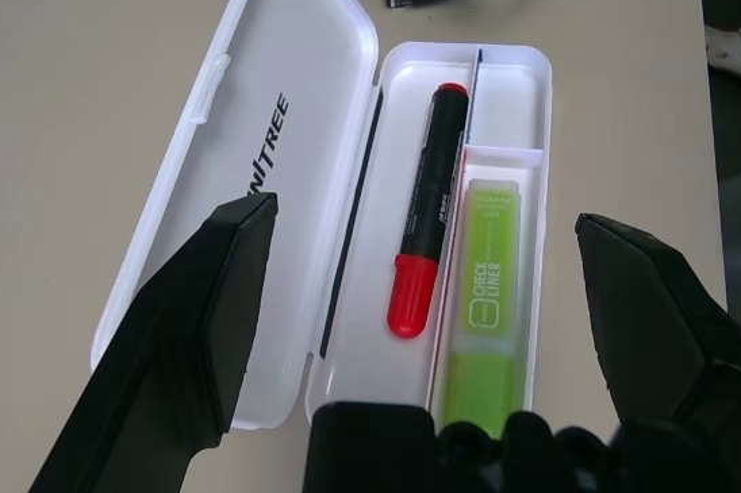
> For a person standing where the camera is and facing the same way, which hand, left or right, is farther from the lid?
Right
> Splitting the photo down the middle, which half would be wrong to throw away if the lid is needed, right or left?
Left
